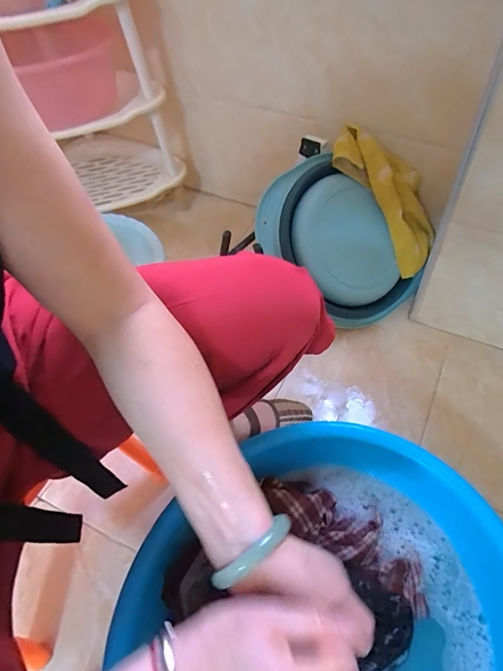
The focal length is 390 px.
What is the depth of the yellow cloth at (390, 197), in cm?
82.4
